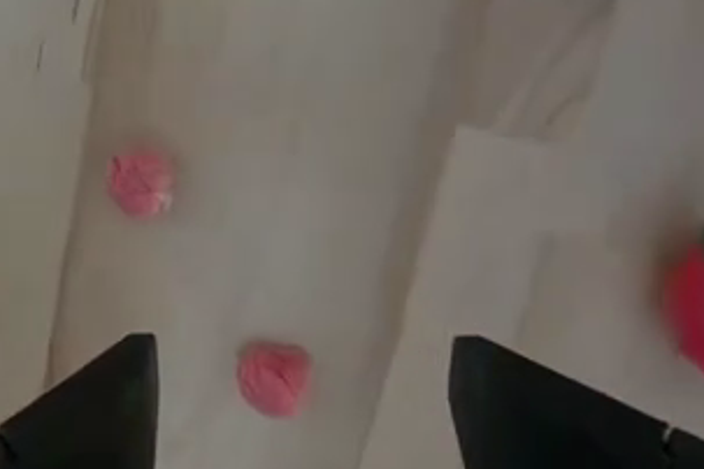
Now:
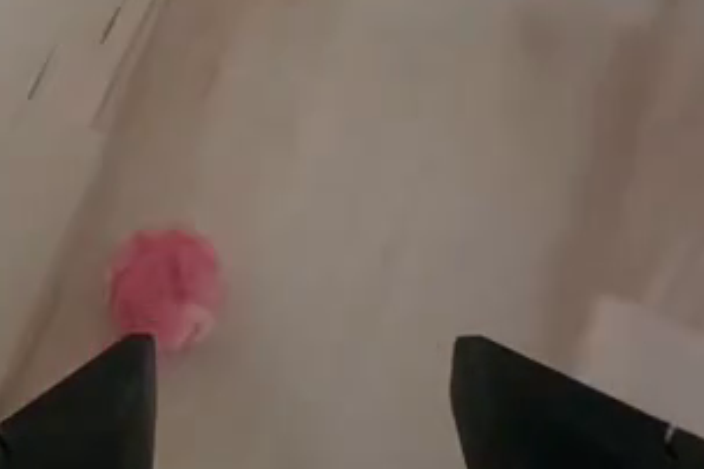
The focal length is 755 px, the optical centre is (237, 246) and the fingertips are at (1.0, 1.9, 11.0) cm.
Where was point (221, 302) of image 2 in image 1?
[177, 188]
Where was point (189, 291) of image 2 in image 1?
[153, 188]
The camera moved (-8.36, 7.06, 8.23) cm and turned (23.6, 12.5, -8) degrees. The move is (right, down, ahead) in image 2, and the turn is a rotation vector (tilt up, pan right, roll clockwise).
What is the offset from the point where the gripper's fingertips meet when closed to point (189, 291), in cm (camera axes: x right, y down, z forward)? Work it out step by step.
Same point in image 1: (153, 188)
Lens distortion: small
Without the rotation = (153, 188) rotated by (-23.6, -12.5, 8) degrees = (-45, 489)
Parallax in x = -45 - 189 = -234 px
Pixels from centre = -45 - 237 = -282 px
Depth = (focal length × move right - pixels from centre × move ahead) / parallax = (755 × (-8.36) - (-282) × 8.23) / (-234) = (-6311.8 - (-2320.86)) / (-234) = -3990.94 / (-234) = 17.1 cm
Right of the camera = (x - centre x) × depth / focal length = (189 - 237) × 17.1 / 755 = -1.1 cm
Down from the camera = (y - centre y) × depth / focal length = (291 - 246) × 17.1 / 755 = 1.0 cm
Offset = (right, down, depth) - fingertips = (-1.1, 1.0, 17.1) - (1.0, 1.9, 11.0) = (-2.1, -0.9, 6.1) cm
Would closing now pinch that exact spot? no
